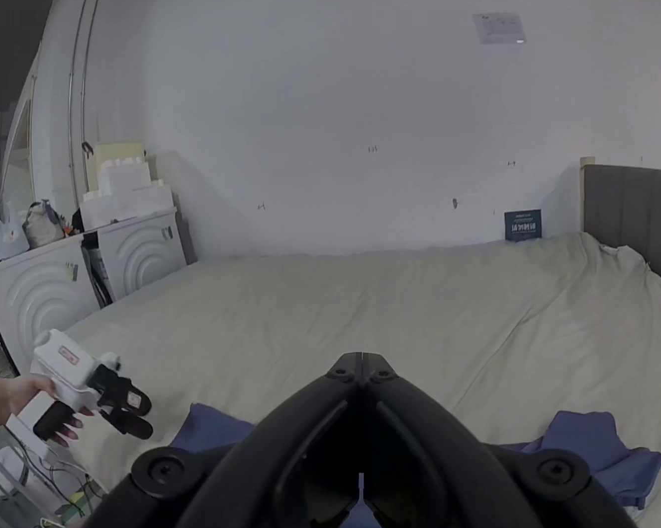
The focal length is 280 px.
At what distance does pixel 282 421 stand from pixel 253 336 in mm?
654

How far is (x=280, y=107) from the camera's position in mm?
1248

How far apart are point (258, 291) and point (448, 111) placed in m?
1.04

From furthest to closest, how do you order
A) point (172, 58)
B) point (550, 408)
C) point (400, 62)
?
1. point (172, 58)
2. point (400, 62)
3. point (550, 408)

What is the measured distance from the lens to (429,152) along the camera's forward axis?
3.557 feet

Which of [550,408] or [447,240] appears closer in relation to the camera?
[550,408]

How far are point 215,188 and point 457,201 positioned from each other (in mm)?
1319

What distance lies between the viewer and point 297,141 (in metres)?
1.28

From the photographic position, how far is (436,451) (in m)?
0.05

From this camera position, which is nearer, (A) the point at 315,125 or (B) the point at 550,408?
(B) the point at 550,408

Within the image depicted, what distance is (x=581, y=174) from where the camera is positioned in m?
0.81

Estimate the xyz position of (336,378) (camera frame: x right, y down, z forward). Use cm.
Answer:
(0.1, 3.9, 9.1)

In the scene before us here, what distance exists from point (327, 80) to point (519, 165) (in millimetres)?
950

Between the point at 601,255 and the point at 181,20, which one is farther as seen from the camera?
the point at 181,20

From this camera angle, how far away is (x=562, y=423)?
0.805 ft

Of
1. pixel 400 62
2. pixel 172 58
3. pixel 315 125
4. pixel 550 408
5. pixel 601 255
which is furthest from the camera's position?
pixel 172 58

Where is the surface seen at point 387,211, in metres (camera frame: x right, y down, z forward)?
(0.257, -0.234, 1.237)

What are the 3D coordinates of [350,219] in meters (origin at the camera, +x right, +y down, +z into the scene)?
(0.095, -0.210, 1.311)

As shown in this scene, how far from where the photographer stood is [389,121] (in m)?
1.10

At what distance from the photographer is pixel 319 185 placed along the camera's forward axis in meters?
1.31

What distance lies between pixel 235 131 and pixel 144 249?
0.82 m

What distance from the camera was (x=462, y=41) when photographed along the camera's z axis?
85.5cm

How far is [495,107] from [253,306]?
1.21 metres
